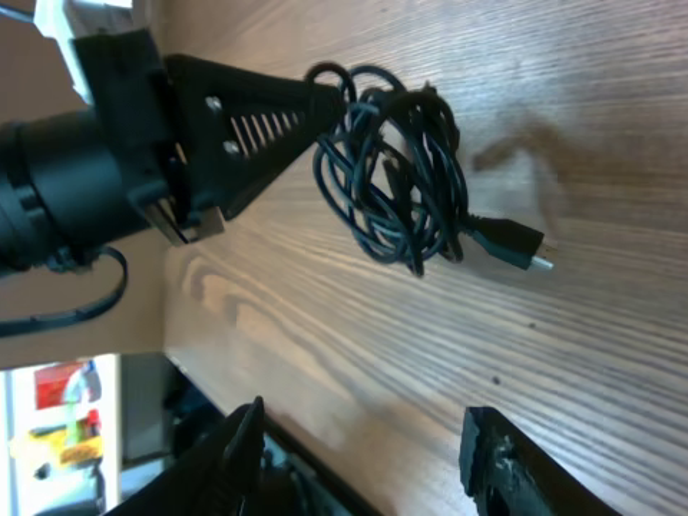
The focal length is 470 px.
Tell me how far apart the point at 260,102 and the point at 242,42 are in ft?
1.41

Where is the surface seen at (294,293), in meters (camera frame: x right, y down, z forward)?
(-0.052, 0.038, 0.503)

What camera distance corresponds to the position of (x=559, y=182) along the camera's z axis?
10.23 inches

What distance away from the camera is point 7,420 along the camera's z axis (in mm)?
2089

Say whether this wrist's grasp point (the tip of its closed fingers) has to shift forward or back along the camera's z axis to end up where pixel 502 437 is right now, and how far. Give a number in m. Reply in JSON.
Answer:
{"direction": "back", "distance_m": 0.019}

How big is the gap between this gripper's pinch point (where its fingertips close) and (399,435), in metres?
0.31

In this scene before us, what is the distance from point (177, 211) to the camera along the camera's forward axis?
7.83 inches

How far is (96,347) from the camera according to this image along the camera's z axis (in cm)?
83.1

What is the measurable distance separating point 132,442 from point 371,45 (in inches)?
87.05

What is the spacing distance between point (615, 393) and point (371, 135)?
188mm

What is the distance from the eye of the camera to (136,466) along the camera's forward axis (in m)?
2.13

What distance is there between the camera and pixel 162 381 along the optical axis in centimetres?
214.0

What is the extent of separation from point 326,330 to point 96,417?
1937mm

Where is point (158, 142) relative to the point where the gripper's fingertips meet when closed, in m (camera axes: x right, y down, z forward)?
(-0.072, -0.076, 0.077)

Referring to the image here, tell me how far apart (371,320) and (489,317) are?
123 millimetres

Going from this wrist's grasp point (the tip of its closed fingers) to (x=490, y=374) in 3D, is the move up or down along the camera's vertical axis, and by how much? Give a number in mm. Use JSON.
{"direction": "down", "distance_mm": 43}

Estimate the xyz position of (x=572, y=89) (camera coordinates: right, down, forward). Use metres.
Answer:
(0.128, -0.094, 0.251)

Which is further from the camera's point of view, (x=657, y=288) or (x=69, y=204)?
(x=657, y=288)

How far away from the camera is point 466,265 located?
1.037 feet

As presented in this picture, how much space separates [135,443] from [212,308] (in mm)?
1771

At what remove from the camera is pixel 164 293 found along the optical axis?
886mm

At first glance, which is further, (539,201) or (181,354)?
(181,354)

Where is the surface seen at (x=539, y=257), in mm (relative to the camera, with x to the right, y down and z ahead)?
(117, 0, 272)

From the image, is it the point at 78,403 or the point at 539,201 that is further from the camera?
the point at 78,403

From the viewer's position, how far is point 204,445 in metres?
0.07

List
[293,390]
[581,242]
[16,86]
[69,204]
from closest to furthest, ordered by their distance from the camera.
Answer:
1. [69,204]
2. [581,242]
3. [293,390]
4. [16,86]

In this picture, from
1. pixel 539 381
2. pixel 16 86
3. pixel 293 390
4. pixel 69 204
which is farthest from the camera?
pixel 16 86
